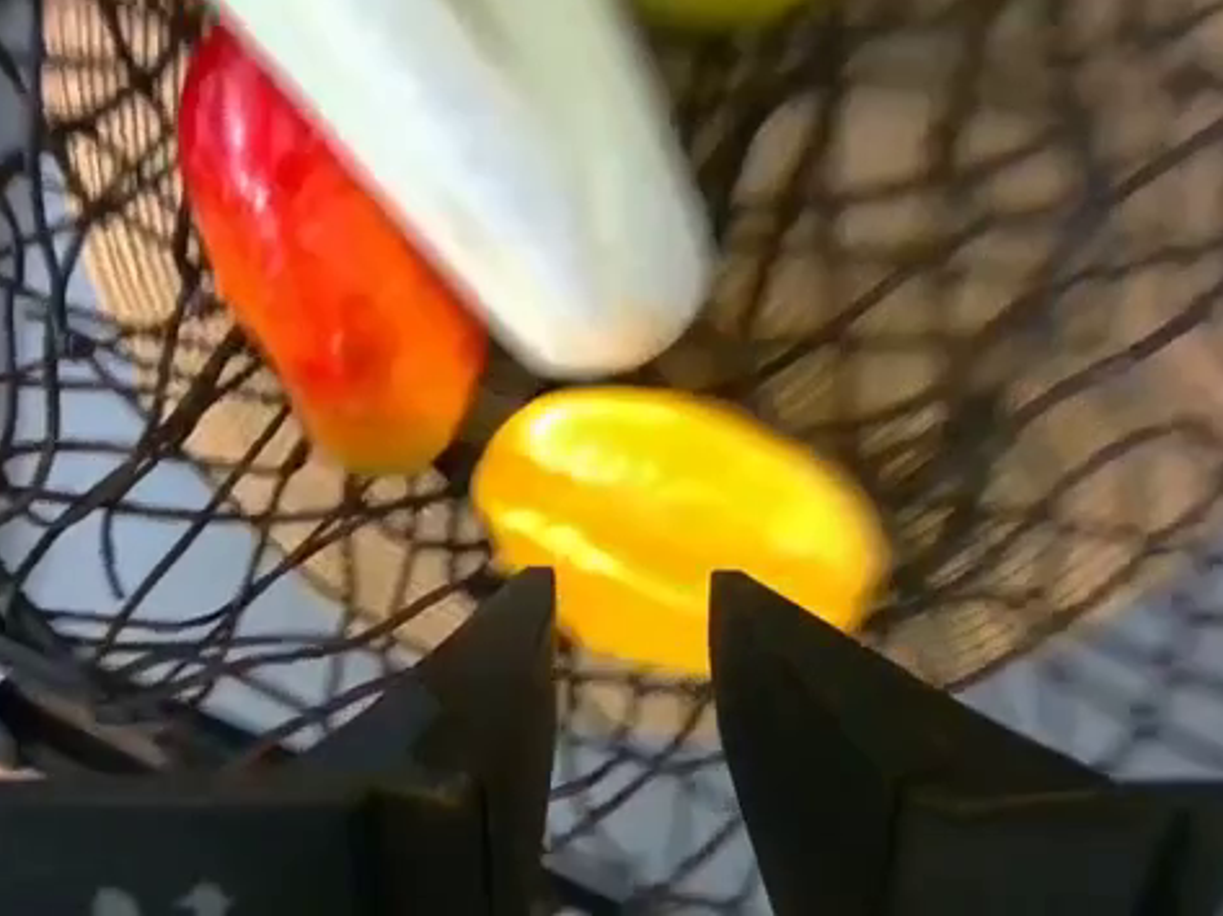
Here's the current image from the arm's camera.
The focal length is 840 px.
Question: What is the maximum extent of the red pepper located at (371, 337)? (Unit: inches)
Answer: 3.7 inches, roughly.

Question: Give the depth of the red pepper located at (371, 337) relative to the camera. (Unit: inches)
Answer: 7.5 inches from the camera.

